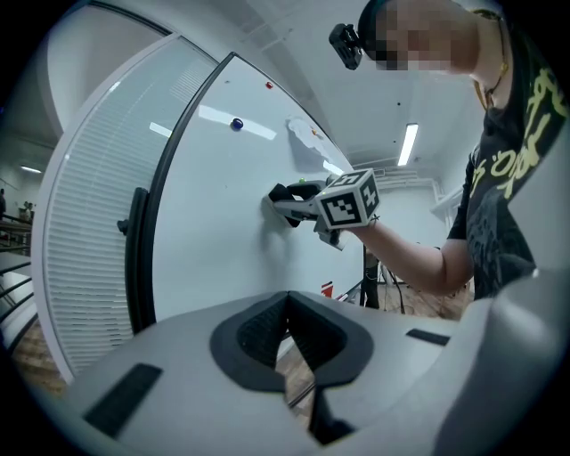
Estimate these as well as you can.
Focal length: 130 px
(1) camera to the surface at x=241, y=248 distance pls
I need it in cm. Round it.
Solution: about 26 cm
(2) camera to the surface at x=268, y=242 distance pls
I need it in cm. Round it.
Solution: about 31 cm
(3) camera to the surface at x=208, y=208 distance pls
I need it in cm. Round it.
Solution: about 22 cm
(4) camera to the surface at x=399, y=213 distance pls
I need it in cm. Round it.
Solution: about 322 cm
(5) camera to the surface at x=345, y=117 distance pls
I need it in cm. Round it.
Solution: about 206 cm
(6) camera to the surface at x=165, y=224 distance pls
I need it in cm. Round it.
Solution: about 16 cm
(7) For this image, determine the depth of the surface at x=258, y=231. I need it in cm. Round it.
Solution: about 29 cm
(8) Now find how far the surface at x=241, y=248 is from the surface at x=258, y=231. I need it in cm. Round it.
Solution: about 6 cm
